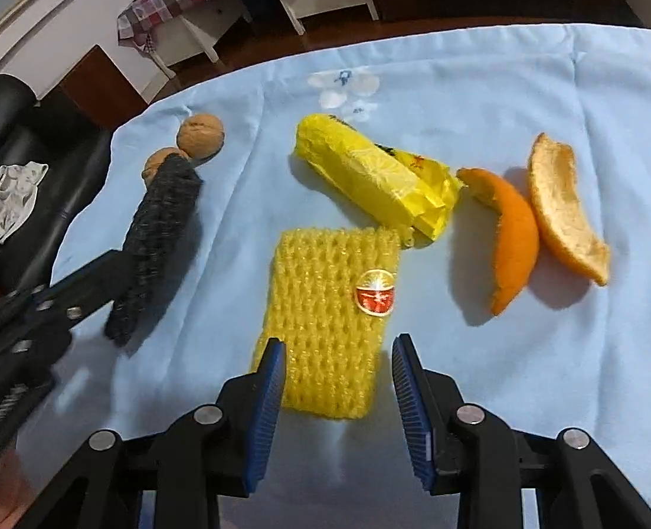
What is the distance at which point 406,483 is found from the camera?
0.112 meters

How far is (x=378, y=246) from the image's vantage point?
147 mm

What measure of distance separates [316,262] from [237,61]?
1.711 m

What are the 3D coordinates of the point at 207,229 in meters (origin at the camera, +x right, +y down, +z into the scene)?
(-0.072, -0.021, 0.214)

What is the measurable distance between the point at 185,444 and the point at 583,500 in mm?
82

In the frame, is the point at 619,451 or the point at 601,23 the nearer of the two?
the point at 619,451

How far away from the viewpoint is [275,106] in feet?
0.776

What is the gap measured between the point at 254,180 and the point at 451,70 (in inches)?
5.50

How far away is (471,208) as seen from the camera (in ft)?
0.503

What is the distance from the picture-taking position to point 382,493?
11.3cm

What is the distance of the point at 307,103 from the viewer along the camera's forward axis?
0.736ft

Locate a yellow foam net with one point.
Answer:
(331,307)

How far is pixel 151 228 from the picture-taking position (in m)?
0.160

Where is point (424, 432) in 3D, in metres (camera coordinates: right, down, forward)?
(0.023, 0.039, 0.076)

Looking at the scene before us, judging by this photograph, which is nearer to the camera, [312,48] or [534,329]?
[534,329]

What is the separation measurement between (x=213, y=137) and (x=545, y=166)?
20.8 centimetres

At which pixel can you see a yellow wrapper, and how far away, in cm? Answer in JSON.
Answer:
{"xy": [372, 177], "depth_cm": 14.9}

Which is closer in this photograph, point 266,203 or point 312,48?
point 266,203

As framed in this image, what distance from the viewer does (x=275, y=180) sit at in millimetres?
208
